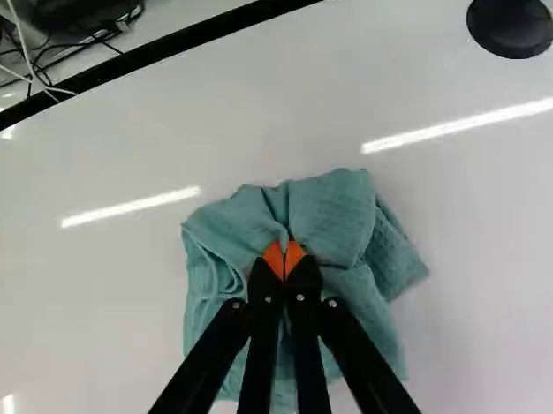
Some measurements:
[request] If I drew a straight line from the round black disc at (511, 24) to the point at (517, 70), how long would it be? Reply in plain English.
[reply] About 0.053 meters, straight-line.
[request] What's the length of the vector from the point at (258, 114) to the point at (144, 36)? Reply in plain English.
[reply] I get 0.197 meters.
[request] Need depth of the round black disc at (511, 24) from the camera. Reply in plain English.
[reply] Its depth is about 0.203 meters.
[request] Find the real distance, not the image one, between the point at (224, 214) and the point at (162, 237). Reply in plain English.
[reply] Approximately 0.097 meters.
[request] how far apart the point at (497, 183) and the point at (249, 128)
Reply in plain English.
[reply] It comes to 0.251 meters.
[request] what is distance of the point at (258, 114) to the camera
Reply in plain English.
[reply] Its depth is about 0.242 meters.
